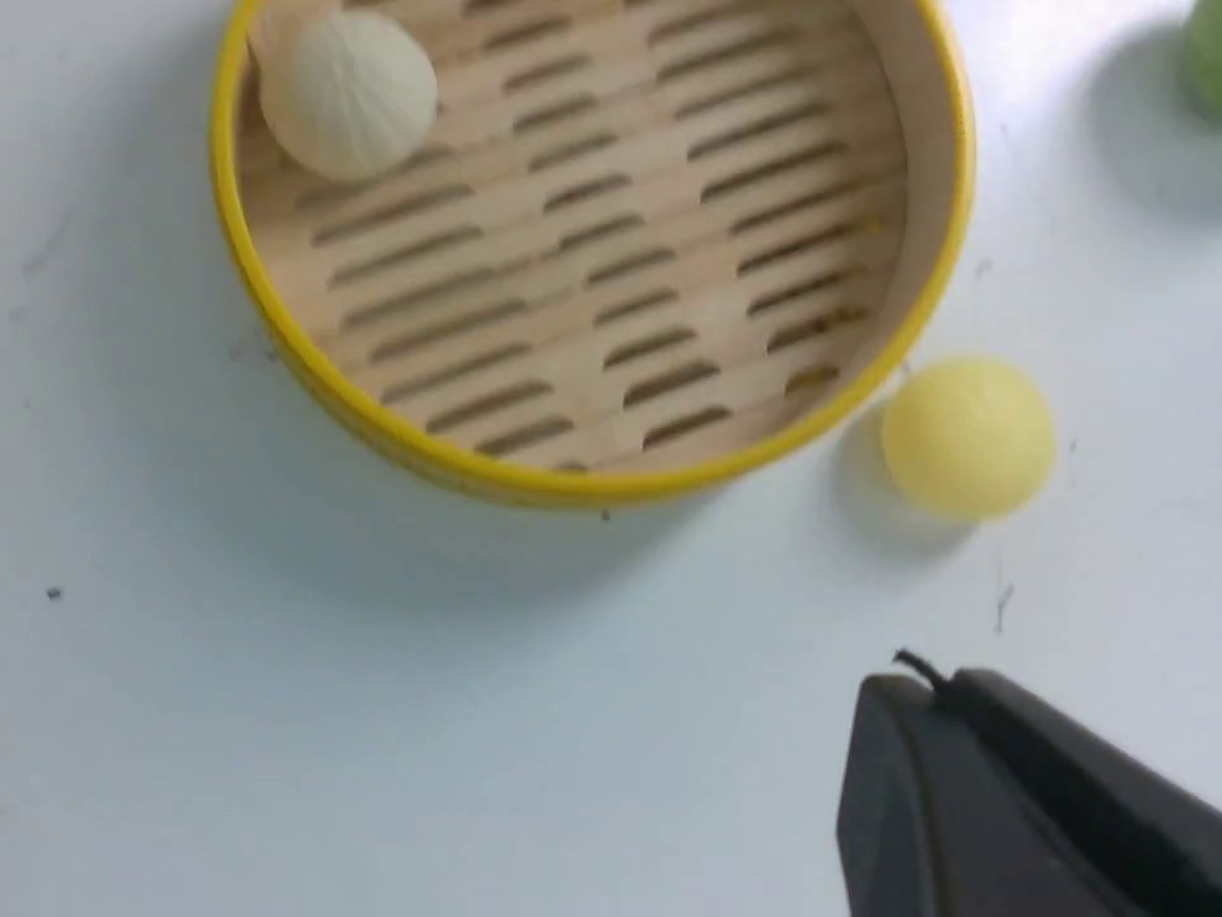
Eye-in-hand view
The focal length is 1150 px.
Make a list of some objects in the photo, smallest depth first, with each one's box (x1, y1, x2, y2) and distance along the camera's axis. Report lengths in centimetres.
white round object: [261, 11, 438, 182], 33.3 cm
yellow round object: [881, 358, 1055, 522], 36.6 cm
round slotted basket: [210, 0, 974, 506], 37.0 cm

